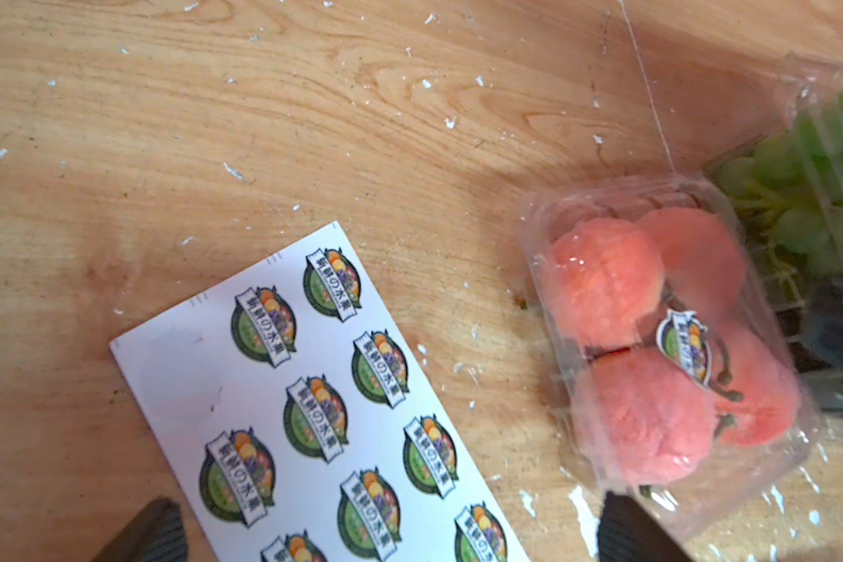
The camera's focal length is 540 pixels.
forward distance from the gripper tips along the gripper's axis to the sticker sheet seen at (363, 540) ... 3.3 centimeters
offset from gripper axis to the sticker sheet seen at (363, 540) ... left 0.6 centimeters and down 5.4 centimeters
